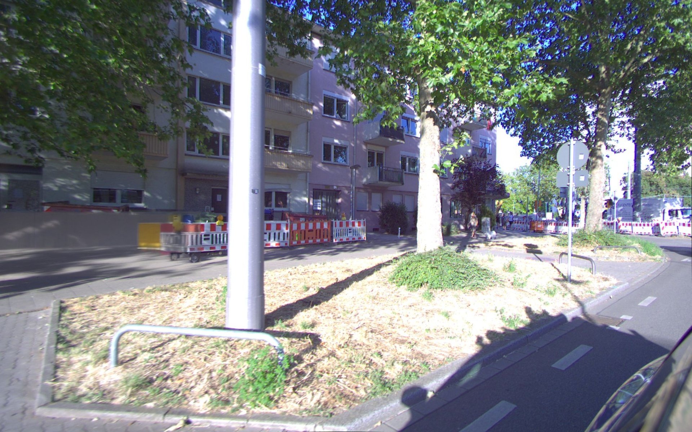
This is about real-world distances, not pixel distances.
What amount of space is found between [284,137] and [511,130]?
13529mm

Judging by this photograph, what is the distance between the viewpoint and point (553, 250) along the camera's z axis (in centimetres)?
1330

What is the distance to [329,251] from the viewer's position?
12.9 meters

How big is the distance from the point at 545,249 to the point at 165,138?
13.5m

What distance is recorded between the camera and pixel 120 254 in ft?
32.3

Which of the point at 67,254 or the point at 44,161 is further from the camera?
the point at 44,161

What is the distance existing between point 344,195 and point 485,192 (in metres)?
14.8

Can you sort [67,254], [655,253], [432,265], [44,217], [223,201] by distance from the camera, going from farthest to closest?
[223,201]
[655,253]
[67,254]
[44,217]
[432,265]

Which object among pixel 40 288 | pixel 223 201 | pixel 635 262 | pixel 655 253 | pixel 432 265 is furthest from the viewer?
pixel 223 201

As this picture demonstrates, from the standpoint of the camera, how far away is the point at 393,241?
17.6 m

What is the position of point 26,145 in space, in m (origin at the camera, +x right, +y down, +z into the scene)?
(-9.35, -1.89, 10.62)

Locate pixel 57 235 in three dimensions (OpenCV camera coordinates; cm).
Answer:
(-696, 57, 876)

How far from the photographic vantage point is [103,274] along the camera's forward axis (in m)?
8.29

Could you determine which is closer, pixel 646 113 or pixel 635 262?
pixel 635 262

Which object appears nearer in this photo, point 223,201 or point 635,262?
point 635,262

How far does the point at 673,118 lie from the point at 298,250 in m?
27.2

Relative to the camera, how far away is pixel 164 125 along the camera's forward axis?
30.6 ft

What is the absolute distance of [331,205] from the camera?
22.6 meters

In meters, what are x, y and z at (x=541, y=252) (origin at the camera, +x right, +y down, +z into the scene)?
(7.35, 1.45, 13.13)

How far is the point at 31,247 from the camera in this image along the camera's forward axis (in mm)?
11373

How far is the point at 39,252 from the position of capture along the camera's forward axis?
10436mm

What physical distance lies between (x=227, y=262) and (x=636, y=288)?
32.0ft

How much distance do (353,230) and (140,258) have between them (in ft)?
46.1
